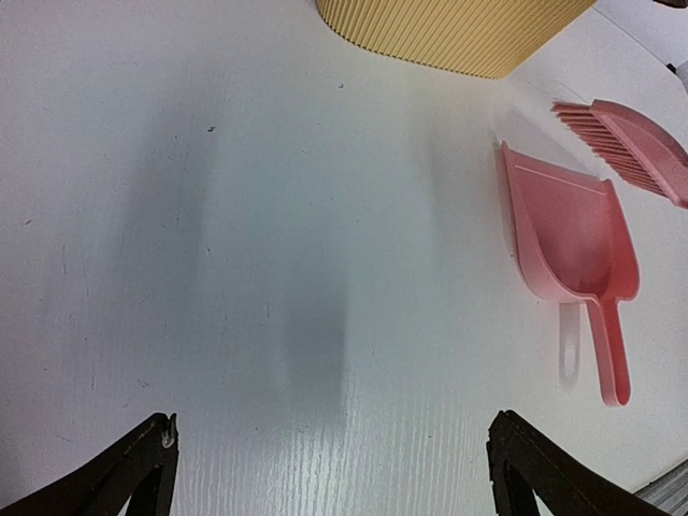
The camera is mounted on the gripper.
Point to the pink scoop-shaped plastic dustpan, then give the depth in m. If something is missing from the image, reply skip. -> (570, 243), 0.259 m
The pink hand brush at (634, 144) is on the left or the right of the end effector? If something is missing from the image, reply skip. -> Right
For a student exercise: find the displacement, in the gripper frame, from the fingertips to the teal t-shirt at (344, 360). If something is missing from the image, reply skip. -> skip
